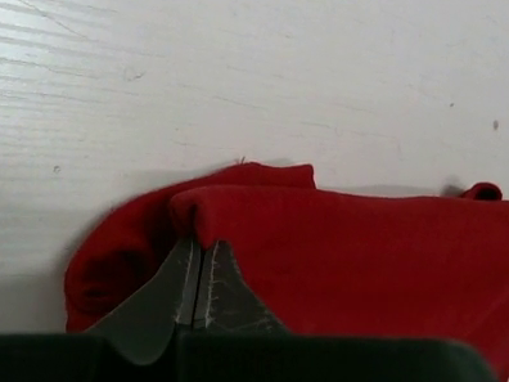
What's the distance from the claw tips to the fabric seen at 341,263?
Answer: That's about 2.7 inches.
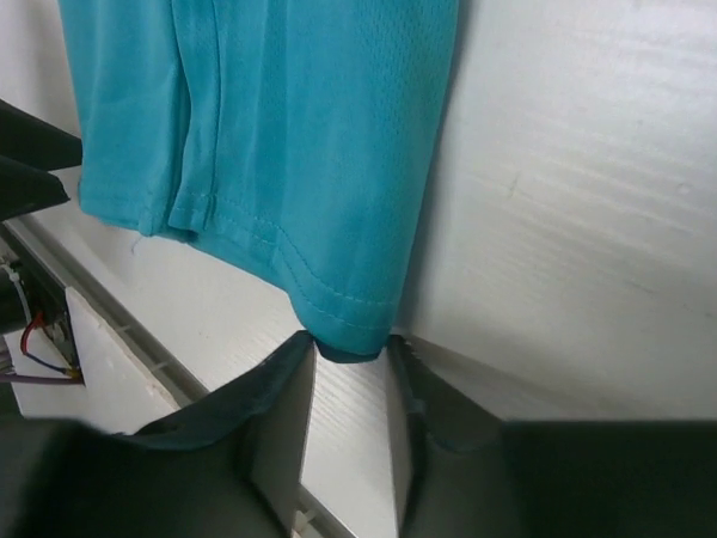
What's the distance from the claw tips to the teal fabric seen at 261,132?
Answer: That's about 2.9 inches.
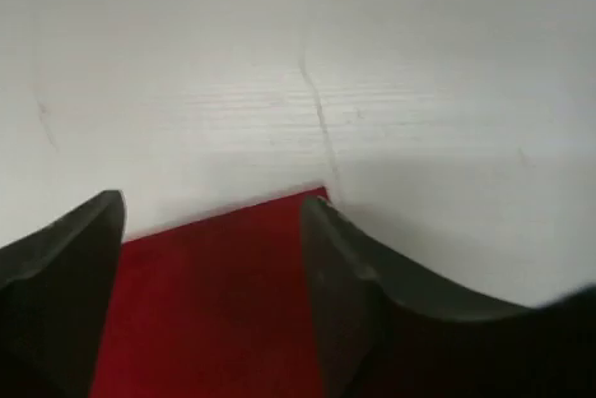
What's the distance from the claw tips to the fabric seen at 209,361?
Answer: That's about 3.0 inches.
